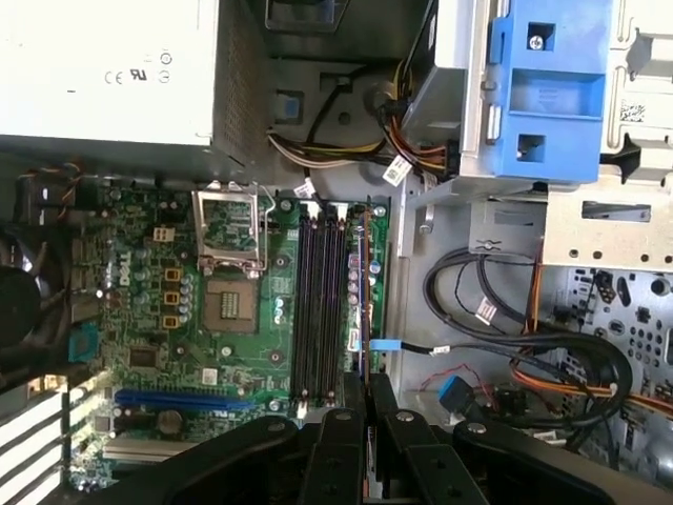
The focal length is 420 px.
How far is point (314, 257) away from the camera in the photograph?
0.315m

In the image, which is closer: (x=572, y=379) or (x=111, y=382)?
(x=572, y=379)

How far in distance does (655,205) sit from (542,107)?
0.065m

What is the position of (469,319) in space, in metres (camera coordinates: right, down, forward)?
(0.106, 0.050, 0.334)

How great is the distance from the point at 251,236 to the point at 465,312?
179 millimetres

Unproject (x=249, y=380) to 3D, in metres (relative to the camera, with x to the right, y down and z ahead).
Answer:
(-0.069, 0.097, 0.327)

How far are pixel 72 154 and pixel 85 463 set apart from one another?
256 millimetres

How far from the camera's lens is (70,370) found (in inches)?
12.21

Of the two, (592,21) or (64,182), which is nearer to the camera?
(592,21)

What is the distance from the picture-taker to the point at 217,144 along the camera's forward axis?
0.182 meters

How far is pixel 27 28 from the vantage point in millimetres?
173

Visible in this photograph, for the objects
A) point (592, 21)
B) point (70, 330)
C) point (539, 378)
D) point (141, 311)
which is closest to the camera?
point (592, 21)

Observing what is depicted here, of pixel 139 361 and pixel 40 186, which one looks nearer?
pixel 40 186

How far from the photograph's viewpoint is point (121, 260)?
0.322 metres

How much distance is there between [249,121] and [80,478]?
1.036 ft

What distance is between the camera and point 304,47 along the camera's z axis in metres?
0.305

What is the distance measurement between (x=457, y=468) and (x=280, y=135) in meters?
0.262

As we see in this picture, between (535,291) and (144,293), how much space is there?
285 mm

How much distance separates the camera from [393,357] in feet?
1.118

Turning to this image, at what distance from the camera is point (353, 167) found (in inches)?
12.85

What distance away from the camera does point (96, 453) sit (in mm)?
332

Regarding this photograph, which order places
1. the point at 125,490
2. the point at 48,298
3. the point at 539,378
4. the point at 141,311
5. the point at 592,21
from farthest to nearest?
the point at 141,311 → the point at 539,378 → the point at 48,298 → the point at 592,21 → the point at 125,490

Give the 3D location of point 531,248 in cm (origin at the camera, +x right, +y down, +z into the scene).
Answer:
(13.0, -0.6, 27.6)
